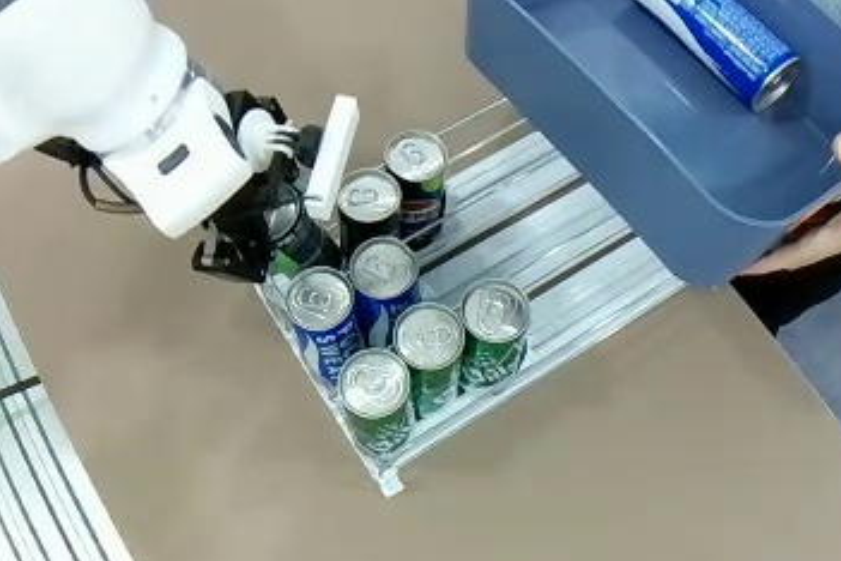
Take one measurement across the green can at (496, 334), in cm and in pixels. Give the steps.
Actual span: about 4.3 cm
Endpoints: (466, 334), (525, 334)
Apparent span = 525 - 466 = 59 px
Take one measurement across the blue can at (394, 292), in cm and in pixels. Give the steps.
Actual span: about 4.6 cm
Endpoints: (355, 292), (418, 292)
Apparent span = 418 - 355 = 63 px
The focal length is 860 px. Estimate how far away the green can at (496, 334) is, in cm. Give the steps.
Depth = focal length * actual span / apparent span = 860 * 4.3 / 59 = 62.7 cm
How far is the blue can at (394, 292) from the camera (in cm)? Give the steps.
Depth = focal length * actual span / apparent span = 860 * 4.6 / 63 = 62.8 cm
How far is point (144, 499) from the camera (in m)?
0.718
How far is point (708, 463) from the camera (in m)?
0.731
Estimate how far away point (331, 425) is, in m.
0.742
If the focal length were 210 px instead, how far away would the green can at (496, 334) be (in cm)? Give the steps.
Depth = focal length * actual span / apparent span = 210 * 4.3 / 59 = 15.3 cm
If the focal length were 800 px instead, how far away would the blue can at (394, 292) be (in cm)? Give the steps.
Depth = focal length * actual span / apparent span = 800 * 4.6 / 63 = 58.4 cm
